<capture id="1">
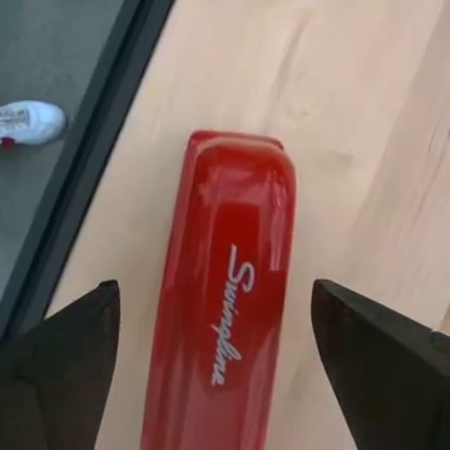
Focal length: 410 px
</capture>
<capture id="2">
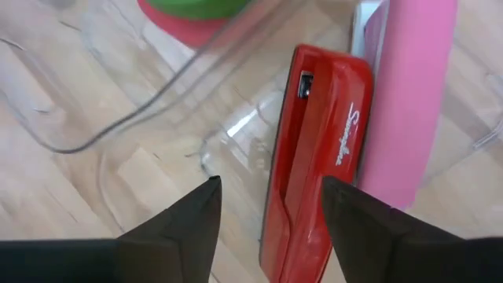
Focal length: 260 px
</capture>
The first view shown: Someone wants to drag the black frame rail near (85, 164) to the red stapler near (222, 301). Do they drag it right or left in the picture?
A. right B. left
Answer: A.
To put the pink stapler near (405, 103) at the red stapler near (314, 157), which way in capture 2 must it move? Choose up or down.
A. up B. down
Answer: B.
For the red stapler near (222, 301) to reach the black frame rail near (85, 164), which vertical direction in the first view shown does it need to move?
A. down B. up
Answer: B.
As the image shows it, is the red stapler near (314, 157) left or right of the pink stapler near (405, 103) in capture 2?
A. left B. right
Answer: A.
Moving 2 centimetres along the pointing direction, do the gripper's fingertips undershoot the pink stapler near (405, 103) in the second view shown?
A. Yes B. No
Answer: A.
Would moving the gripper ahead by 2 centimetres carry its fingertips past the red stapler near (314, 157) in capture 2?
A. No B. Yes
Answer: A.
